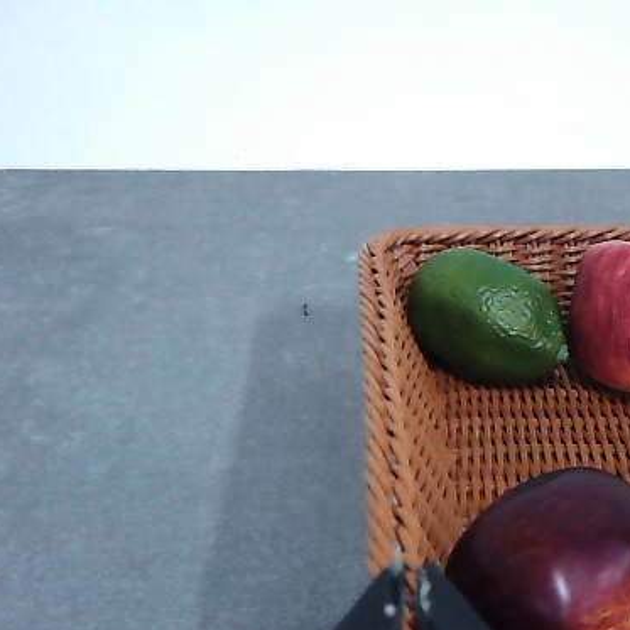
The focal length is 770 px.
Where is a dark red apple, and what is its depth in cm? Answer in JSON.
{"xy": [575, 568], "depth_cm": 19.8}
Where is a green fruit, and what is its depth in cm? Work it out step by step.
Pixel: (485, 313)
Edges: (410, 287), (566, 356)
Size in the image = √((566 − 410)² + (356 − 287)²) = 171 px
Real size ≈ 8.2 cm
Distance = focal length × real size ÷ size in the image = 770 × 8.2 ÷ 171 = 36.9 cm
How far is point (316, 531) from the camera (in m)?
0.305
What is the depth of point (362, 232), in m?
0.577
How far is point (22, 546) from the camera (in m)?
0.295
